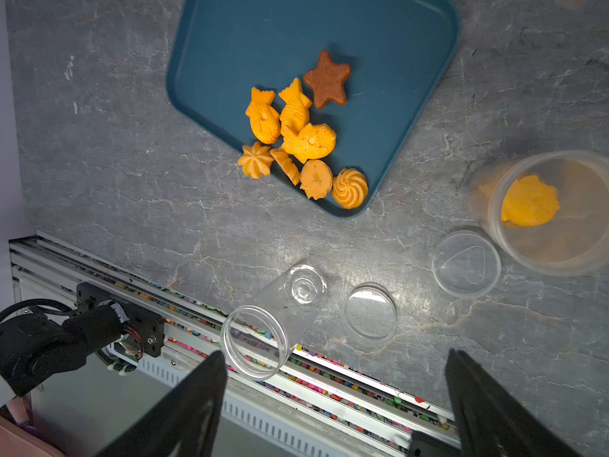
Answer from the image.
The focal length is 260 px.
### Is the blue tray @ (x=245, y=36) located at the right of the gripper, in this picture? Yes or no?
no

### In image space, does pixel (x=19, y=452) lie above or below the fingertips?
In the photo, pixel (x=19, y=452) is below the fingertips.

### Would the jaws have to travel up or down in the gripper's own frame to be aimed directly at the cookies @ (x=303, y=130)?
For pointing at the cookies @ (x=303, y=130), the required vertical shift in the tool frame is up.

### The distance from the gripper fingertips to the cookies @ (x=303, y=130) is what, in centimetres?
roughly 23.2 cm

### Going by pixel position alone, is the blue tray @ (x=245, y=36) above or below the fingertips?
In the photo, the blue tray @ (x=245, y=36) is above the fingertips.

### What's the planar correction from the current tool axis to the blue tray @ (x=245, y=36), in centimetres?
Move the gripper 11.0 cm to the left and 13.6 cm up.

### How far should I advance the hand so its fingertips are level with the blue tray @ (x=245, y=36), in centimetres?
About 30.0 cm along the axis.

